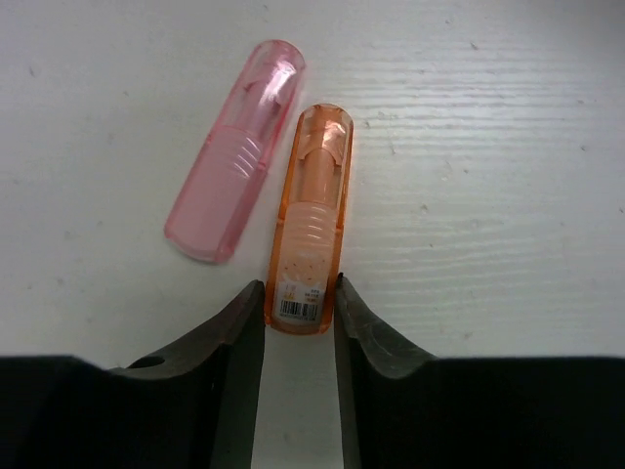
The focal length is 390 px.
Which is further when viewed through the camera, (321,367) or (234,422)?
(321,367)

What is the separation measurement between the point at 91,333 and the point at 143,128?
0.282 feet

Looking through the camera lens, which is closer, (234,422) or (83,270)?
(234,422)

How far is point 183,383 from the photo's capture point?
53 mm

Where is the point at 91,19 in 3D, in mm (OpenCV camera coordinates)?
(-87, -85, 149)

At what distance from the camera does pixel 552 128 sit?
0.145m

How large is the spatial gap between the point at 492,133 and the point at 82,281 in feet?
0.565

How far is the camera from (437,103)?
0.146 meters

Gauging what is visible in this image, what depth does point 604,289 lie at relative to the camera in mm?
148

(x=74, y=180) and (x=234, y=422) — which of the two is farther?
(x=74, y=180)

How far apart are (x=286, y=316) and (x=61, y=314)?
96 millimetres

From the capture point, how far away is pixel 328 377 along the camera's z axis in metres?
0.154

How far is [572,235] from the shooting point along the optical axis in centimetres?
14.7

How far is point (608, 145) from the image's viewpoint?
0.145 m

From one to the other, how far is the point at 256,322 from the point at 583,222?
12.9cm

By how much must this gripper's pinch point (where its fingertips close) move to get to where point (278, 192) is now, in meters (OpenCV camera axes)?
(-0.009, -0.036, 0.001)

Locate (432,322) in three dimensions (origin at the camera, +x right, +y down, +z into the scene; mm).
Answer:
(46, 34, 151)

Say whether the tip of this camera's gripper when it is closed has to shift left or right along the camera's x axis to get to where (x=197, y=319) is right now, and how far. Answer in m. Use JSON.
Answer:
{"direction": "left", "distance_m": 0.042}

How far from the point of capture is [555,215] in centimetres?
14.7

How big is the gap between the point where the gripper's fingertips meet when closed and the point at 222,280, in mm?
32

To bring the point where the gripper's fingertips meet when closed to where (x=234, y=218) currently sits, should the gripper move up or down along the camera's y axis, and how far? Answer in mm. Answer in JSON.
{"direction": "up", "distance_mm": 26}

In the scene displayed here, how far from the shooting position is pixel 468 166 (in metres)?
0.147

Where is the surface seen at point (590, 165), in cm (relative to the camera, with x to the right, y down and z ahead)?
(10.5, -2.7, 14.5)

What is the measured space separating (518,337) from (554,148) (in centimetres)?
7.4

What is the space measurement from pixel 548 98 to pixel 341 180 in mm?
85
